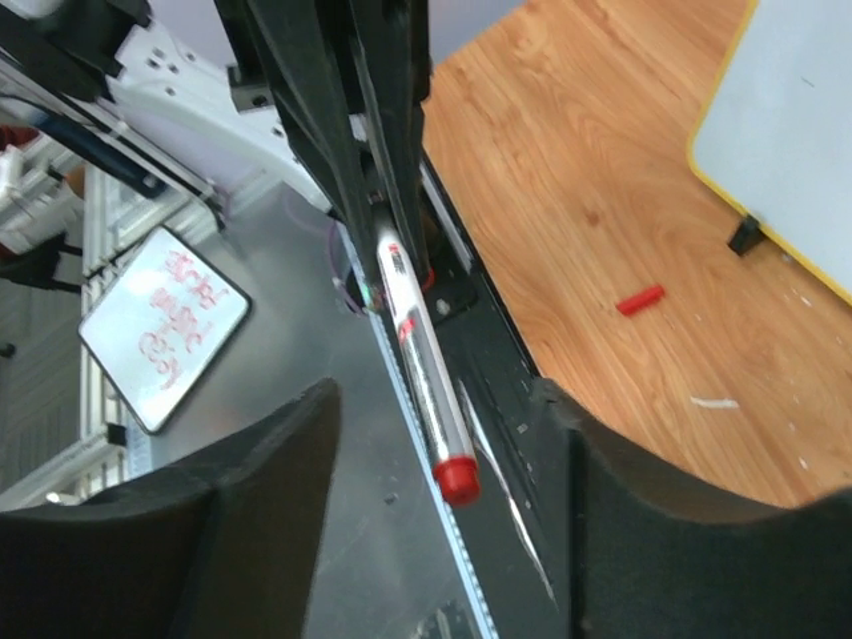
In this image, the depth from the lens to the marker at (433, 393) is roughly 14.1 cm.
